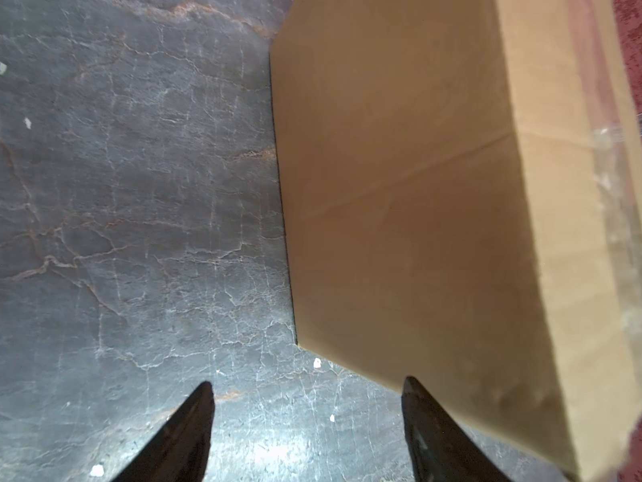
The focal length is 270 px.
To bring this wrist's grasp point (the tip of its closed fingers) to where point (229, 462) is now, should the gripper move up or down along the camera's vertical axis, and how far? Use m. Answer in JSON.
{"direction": "down", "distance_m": 0.087}

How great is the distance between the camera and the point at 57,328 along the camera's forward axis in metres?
0.139

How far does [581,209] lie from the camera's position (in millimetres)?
89

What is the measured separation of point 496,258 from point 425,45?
7.3cm

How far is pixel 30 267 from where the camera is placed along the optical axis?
0.136m

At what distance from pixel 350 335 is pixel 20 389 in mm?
171

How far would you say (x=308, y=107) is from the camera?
17.3 centimetres

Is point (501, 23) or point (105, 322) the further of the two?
point (105, 322)

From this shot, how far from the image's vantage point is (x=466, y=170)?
8.9 cm

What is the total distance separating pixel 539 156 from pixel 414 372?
84 mm

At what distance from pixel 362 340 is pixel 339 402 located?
0.114 meters

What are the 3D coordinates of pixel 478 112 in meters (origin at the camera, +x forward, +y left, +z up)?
(0.085, -0.048, 0.037)

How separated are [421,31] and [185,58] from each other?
0.169 m

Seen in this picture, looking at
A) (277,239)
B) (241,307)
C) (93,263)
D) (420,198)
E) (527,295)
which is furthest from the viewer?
(277,239)

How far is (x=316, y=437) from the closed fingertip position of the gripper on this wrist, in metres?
0.149

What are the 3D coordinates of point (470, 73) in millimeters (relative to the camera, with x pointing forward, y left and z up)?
(86, -46, 49)

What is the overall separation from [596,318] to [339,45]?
14.9 centimetres

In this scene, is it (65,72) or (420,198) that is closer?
(420,198)

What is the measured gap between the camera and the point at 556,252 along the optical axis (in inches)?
3.12

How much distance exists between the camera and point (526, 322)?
0.078 meters

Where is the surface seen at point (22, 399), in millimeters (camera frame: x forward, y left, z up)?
(130, 151, -75)

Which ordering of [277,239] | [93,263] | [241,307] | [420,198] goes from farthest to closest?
[277,239] > [241,307] > [93,263] > [420,198]

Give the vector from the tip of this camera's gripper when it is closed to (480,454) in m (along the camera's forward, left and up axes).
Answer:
(-0.029, -0.042, 0.004)

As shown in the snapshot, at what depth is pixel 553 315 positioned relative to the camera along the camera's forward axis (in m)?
0.075

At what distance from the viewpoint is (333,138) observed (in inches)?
5.97

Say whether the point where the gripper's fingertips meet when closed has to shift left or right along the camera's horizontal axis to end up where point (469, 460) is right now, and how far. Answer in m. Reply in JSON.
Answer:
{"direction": "right", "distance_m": 0.039}

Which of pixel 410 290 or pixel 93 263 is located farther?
pixel 93 263
